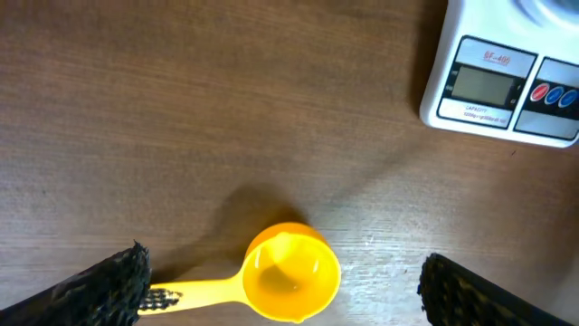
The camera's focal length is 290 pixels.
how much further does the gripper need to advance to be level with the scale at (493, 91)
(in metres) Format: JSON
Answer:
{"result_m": 0.143}
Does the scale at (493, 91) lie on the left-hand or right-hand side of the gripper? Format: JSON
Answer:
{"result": "right"}
